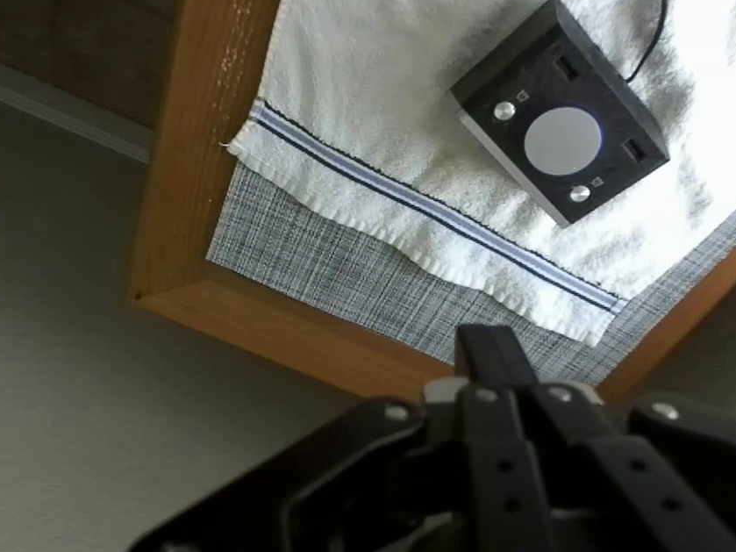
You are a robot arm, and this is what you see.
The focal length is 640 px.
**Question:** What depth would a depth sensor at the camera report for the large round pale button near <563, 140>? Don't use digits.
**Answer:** Thirteen inches.

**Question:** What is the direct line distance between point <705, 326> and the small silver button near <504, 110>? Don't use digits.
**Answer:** Eleven inches.

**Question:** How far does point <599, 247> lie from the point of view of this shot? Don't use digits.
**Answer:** Eighteen inches.

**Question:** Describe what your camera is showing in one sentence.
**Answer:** A black device with a cable rests on a white cloth with blue stripes, spread over a grey woven surface with a wooden frame, with your dark gripper at the bottom of the view.

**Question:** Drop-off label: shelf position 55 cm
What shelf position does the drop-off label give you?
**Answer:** The label gives a shelf position of 55 cm.

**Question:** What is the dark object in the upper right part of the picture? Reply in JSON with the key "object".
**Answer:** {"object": "black box with a large round pale button and two small silver buttons"}

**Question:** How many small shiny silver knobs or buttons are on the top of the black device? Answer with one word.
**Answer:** Two

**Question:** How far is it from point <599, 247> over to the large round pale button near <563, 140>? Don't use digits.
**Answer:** Five inches.

